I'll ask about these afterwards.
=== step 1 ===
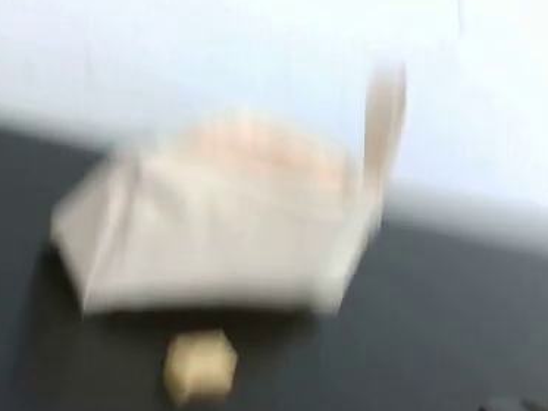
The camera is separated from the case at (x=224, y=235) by 505 mm.
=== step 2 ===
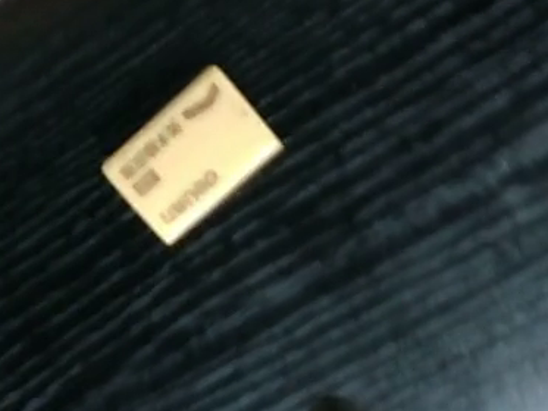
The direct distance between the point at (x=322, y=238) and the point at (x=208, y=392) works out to 42 mm.
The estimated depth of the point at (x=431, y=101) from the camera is 186 mm.
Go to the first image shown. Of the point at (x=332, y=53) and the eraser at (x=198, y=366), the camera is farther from the point at (x=332, y=53).
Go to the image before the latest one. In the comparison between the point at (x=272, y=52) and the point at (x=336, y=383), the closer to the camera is the point at (x=336, y=383).
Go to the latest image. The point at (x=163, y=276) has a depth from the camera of 190 mm.
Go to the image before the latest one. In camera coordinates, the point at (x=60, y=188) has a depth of 575 mm.
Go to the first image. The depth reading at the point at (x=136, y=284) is 491 mm.
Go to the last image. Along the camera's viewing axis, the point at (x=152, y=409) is 194 mm out.
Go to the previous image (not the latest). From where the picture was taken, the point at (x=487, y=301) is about 715 mm away.
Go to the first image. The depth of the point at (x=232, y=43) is 656 mm.
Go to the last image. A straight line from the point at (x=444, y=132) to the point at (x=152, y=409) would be 86 mm long.
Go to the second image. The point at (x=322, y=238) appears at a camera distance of 188 mm.
